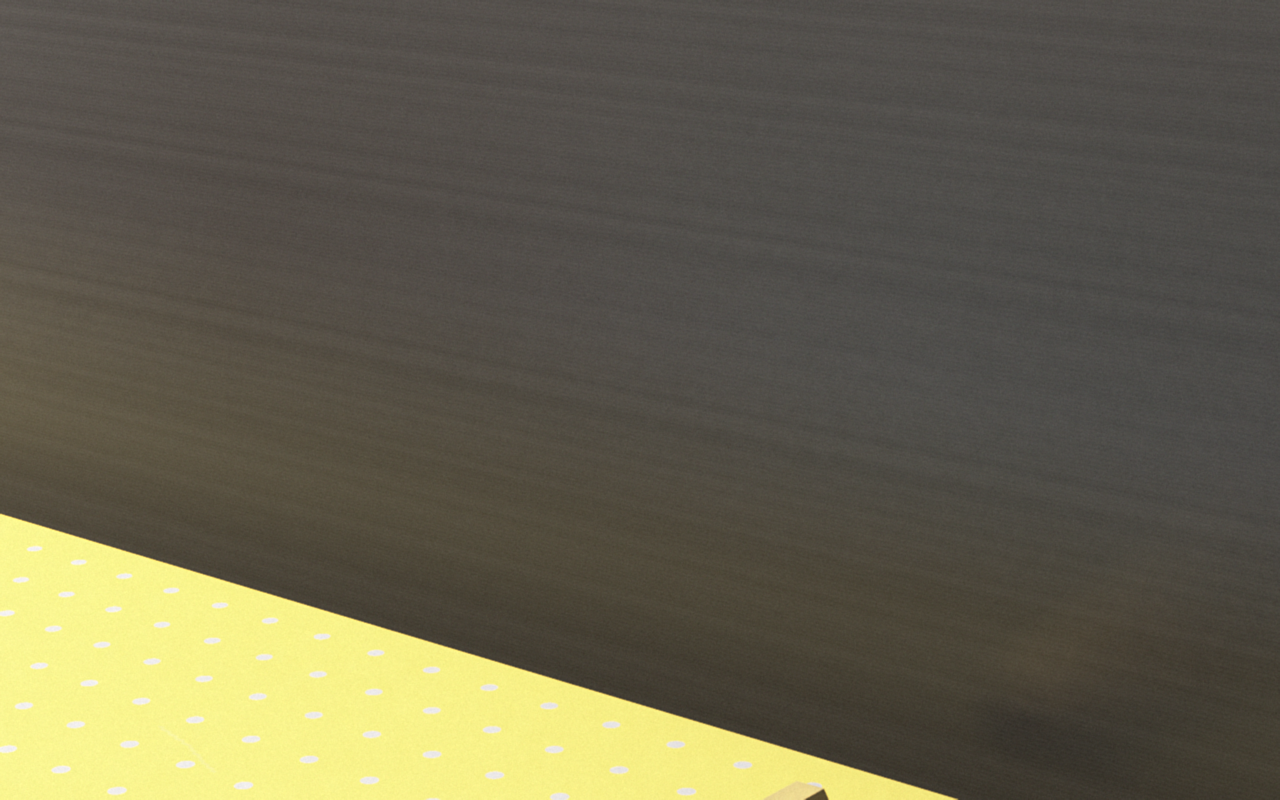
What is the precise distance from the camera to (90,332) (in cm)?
53.0

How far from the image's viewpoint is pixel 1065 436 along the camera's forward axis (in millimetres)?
390

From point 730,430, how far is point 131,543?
153mm

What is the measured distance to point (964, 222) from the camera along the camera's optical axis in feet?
1.292

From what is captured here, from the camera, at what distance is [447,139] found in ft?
1.501

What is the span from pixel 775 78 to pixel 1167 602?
3.69 inches

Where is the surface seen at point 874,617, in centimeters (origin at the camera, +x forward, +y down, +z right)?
(41.9, 3.2, 3.5)

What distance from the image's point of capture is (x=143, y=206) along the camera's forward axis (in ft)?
1.680

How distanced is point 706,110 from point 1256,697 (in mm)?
117

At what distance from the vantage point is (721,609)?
0.439 m

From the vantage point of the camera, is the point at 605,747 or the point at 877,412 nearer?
the point at 877,412

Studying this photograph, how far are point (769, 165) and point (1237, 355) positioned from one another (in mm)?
79

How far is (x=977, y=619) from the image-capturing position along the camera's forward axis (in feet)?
1.334

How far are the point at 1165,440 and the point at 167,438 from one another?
21.1cm

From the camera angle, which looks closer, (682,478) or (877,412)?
(877,412)

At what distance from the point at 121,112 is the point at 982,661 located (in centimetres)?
19.7

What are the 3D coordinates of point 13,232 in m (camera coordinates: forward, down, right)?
(0.539, -0.032, -0.119)

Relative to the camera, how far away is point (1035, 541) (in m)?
0.397

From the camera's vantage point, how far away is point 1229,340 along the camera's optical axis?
1.214ft

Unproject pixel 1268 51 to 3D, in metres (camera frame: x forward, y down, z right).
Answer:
(0.358, -0.044, 0.079)

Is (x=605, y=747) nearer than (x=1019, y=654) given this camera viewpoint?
No
